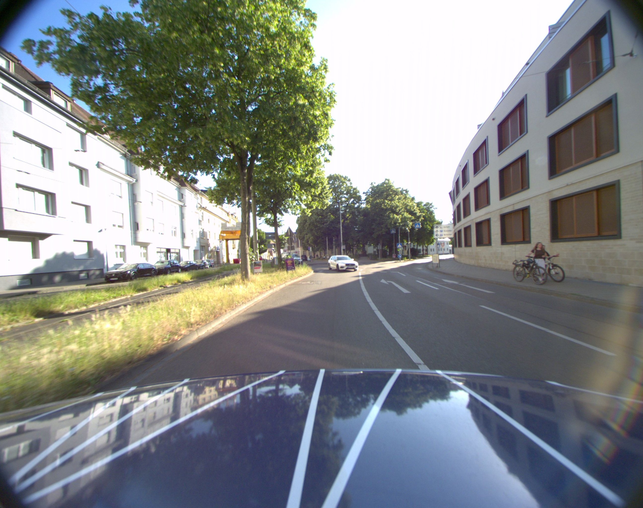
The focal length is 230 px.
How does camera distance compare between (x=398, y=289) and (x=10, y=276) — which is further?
(x=10, y=276)

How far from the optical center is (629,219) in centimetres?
761

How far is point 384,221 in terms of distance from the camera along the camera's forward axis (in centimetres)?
4143

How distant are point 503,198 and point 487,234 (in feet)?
12.3

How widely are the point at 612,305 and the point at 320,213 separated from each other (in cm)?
3597

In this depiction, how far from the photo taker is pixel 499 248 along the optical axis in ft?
51.2

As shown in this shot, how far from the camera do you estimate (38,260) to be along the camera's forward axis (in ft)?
51.1

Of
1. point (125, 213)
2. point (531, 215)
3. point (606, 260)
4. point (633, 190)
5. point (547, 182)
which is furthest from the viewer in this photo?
point (125, 213)

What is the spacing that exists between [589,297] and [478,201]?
564 inches

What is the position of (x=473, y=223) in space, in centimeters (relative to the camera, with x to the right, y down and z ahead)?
(1344, -296, 2009)

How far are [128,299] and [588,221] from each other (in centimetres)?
1958

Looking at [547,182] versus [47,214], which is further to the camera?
[47,214]

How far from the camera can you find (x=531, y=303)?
7228 mm

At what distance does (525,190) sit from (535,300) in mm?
8765

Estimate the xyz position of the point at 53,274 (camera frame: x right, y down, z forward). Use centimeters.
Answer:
(-1961, 134, 1642)

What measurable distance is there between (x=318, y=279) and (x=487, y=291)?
30.1 ft

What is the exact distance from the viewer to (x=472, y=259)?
21284 mm

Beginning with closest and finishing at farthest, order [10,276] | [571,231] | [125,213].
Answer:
[571,231]
[10,276]
[125,213]

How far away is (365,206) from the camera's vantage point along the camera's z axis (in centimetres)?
4963

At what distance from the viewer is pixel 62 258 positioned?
17087 mm

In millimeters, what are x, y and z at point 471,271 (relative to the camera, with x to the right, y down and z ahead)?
(11135, 1101, 16862)

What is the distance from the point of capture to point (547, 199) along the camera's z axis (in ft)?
36.0

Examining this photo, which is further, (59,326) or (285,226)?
(285,226)
